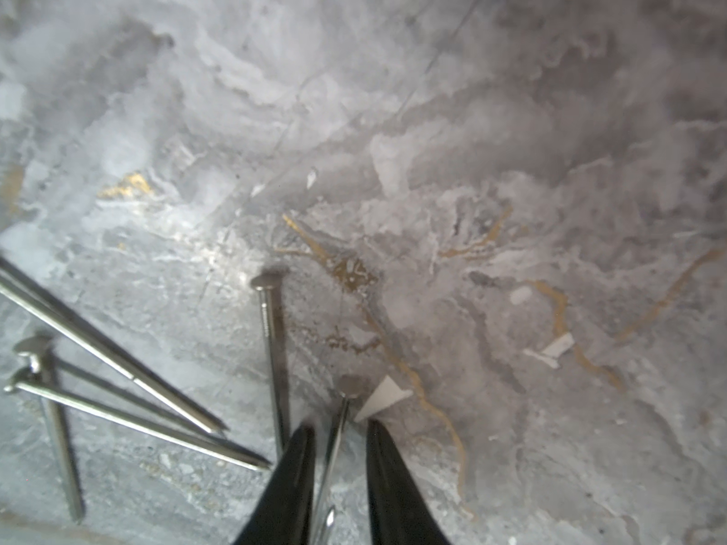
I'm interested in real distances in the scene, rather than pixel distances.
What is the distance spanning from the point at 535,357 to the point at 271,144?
0.086m

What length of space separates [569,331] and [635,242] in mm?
25

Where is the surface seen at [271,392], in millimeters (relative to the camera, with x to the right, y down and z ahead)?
(-27, 32, 87)

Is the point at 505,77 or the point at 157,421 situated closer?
the point at 505,77

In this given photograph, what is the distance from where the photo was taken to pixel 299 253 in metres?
0.074

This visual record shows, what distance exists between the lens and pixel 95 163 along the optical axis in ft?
0.212

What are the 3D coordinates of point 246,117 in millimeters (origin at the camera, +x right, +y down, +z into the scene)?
(-25, -31, 63)

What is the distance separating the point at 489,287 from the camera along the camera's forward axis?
0.260 ft

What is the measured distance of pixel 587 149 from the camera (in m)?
0.069

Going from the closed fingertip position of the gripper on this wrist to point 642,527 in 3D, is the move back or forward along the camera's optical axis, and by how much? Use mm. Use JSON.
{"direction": "forward", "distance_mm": 19}

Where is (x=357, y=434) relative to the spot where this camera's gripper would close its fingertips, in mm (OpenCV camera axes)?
(2, -3, 0)

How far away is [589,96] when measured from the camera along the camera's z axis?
6.5cm

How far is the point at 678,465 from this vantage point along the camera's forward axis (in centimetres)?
10.4

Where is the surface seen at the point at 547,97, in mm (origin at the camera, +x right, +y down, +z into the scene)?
(38, -34, 65)

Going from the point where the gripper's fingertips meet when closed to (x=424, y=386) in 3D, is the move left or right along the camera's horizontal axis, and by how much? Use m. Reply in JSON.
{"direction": "right", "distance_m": 0.022}

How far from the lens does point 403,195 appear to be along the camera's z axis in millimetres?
70

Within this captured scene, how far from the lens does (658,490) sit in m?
0.108

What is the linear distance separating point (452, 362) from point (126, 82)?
9.8cm

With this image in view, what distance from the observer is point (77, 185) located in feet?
0.217

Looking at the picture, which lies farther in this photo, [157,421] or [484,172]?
[157,421]

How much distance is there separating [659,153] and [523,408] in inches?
2.70

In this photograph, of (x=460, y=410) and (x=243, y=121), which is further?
(x=460, y=410)

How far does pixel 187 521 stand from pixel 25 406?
6.3 cm

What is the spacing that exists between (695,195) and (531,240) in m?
0.036

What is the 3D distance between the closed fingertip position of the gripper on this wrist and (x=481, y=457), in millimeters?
43
